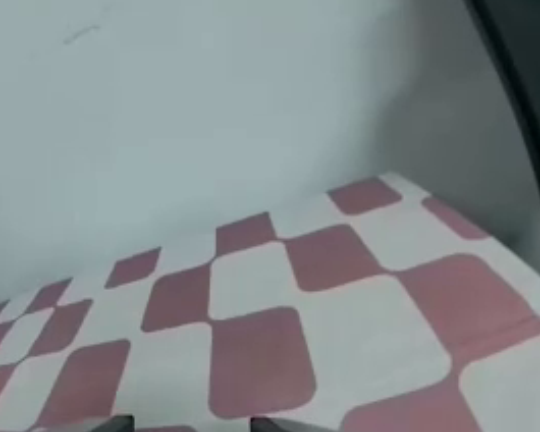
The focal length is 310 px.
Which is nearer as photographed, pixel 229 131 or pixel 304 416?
pixel 304 416

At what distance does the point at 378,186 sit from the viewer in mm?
352

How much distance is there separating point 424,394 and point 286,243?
0.182m

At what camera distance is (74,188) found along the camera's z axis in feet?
1.219

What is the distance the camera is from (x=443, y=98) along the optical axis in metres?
0.408

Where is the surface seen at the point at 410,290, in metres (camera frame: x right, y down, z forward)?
(0.097, 0.047, 0.205)

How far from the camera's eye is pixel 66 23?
0.976ft

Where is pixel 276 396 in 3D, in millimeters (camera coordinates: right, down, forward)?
(8, 99, 155)

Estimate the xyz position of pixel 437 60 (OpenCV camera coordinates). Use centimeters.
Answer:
(22.3, -20.4, 38.8)

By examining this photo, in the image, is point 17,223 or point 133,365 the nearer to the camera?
point 133,365

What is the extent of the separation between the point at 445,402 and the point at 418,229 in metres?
0.158

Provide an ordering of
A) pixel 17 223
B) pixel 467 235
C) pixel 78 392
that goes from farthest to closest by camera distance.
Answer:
pixel 17 223
pixel 467 235
pixel 78 392

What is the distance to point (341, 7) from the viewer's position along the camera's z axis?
350 millimetres

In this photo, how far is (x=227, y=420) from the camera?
0.144 m

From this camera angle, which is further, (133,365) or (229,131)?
(229,131)

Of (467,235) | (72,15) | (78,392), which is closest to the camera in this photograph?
(78,392)

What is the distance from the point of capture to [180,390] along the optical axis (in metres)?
0.168

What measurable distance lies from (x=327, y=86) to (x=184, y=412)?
378 millimetres

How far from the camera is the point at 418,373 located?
14.9 cm

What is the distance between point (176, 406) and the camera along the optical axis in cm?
15.7

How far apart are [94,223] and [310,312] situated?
34.0 centimetres

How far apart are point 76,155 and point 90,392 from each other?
31.1 cm

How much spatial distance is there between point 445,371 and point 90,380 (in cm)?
23.9
